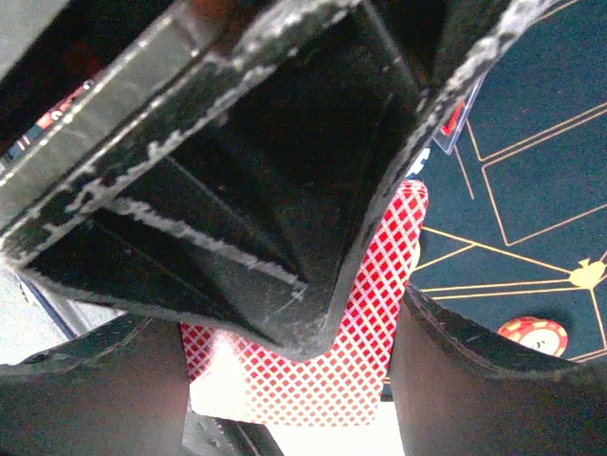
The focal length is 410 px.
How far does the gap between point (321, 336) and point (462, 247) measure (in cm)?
19.7

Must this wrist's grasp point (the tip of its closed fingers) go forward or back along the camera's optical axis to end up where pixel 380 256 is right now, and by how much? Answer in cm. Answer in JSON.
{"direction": "back", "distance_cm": 4.2}

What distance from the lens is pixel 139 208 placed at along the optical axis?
2.09 inches

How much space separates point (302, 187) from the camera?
0.214 feet

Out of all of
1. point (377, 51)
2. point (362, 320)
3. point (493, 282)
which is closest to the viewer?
point (377, 51)

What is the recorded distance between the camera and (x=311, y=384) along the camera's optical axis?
11.7 cm

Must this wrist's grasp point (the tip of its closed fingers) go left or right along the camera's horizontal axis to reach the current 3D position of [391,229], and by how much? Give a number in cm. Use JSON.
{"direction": "right", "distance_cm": 2.7}

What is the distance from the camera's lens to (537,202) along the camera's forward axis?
253 millimetres

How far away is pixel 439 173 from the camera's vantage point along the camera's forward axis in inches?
9.60

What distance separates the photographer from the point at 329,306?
3.42 inches

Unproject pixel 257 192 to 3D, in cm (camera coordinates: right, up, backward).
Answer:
(-0.7, 0.6, -6.5)

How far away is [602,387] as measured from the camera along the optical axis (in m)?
0.04

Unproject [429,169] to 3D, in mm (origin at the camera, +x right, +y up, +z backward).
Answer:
(74, 34, -242)

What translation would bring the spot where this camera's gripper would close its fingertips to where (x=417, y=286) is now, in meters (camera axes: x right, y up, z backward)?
(0.082, -0.021, -0.129)

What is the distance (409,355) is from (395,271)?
0.072 feet

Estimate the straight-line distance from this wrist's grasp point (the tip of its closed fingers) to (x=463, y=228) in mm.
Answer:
154

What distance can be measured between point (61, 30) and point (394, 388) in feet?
0.37

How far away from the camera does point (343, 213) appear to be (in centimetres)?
6.9

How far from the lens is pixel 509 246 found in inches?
10.49

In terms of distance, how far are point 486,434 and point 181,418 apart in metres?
0.08

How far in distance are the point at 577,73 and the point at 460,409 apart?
0.22 m

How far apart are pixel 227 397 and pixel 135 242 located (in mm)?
72

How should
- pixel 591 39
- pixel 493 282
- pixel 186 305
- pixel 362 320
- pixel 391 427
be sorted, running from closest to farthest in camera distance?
1. pixel 186 305
2. pixel 362 320
3. pixel 591 39
4. pixel 493 282
5. pixel 391 427

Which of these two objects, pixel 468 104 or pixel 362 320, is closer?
pixel 362 320

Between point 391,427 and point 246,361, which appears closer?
point 246,361

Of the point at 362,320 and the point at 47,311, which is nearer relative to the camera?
the point at 362,320

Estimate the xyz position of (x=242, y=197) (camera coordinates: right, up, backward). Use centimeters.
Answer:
(-1.0, 0.5, -6.4)
